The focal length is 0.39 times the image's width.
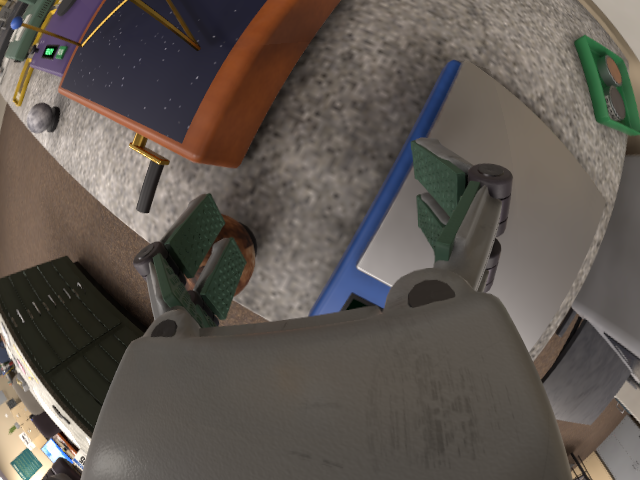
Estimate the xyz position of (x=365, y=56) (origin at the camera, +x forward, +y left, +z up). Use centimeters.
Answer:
(21.1, -4.7, 19.1)

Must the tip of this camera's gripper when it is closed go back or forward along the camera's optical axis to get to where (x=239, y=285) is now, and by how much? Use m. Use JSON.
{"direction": "forward", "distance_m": 0.075}

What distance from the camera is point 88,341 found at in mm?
922

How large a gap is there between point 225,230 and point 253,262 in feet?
0.13

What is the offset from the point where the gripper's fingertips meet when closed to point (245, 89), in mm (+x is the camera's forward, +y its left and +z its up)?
(34, 55, 99)

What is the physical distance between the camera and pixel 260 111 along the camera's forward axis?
8.11 inches

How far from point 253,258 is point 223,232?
1.51 inches

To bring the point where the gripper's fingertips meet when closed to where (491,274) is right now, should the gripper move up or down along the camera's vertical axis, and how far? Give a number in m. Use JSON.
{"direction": "down", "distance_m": 0.028}

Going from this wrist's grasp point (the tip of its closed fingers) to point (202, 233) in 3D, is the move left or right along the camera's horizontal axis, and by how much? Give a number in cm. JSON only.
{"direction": "left", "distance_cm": 5.5}

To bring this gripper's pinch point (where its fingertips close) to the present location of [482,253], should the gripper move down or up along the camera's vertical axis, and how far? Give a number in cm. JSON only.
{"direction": "down", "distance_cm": 1.8}

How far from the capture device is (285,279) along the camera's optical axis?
26.7cm

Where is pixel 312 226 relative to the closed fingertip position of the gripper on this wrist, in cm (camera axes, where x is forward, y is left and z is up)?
(12.4, 0.6, -0.1)

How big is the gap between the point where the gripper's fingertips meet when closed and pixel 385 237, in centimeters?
8.6

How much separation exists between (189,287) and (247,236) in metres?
0.07

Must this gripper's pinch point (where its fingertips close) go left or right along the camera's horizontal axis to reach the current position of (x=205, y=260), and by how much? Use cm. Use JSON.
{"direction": "left", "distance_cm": 8.6}

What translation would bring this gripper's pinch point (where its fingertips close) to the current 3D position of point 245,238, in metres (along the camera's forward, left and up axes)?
(0.080, 0.062, -0.014)

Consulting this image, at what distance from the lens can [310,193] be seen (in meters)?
0.25

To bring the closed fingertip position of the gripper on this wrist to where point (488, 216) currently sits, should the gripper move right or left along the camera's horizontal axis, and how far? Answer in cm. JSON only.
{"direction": "right", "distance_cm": 4.7}

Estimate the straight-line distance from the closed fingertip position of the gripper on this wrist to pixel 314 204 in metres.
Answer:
0.12

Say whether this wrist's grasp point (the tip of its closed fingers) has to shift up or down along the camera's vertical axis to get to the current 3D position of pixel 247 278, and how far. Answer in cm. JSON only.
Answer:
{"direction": "down", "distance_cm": 4.8}
